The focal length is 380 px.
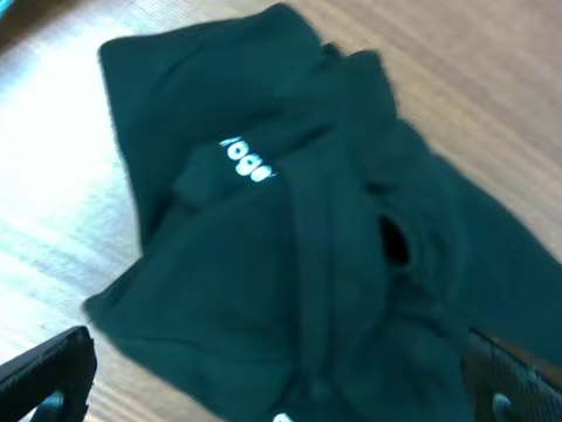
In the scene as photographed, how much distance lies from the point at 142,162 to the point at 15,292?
9.2 centimetres

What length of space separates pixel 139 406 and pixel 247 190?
5.06 inches

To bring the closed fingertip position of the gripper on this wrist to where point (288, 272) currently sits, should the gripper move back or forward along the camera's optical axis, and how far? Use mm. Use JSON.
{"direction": "forward", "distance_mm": 120}

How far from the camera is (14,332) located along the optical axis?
0.190 m

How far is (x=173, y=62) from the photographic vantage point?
8.58 inches

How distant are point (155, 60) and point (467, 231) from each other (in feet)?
0.716

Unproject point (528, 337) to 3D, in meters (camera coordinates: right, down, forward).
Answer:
(0.164, 0.083, 0.249)

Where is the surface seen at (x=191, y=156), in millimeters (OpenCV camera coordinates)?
(-51, -31, 215)

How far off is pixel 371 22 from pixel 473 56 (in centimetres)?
8.1

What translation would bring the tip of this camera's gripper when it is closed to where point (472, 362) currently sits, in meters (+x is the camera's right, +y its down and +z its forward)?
(0.047, 0.003, -0.004)

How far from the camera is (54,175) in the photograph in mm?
202

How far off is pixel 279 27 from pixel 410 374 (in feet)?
0.734

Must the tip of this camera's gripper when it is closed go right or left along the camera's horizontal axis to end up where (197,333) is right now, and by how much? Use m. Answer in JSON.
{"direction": "left", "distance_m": 0.044}

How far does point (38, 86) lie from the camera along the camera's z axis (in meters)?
0.204

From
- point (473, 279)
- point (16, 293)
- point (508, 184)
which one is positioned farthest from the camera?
point (508, 184)

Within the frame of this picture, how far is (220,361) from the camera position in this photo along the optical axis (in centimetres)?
20.2

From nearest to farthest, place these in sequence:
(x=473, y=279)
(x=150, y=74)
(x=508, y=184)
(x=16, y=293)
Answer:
(x=16, y=293), (x=150, y=74), (x=473, y=279), (x=508, y=184)

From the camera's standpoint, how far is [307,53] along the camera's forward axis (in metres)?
0.236

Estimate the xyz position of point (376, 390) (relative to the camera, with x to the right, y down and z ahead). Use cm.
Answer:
(5.5, 10.4, 21.9)

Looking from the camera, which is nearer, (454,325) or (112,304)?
(112,304)

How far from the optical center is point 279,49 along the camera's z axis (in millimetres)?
232

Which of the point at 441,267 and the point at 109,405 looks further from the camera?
the point at 441,267

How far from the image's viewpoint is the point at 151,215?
210mm

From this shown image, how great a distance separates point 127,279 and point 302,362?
107mm

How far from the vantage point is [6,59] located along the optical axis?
0.662 feet

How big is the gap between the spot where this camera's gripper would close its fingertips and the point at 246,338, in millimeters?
119

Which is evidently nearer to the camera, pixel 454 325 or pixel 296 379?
pixel 296 379
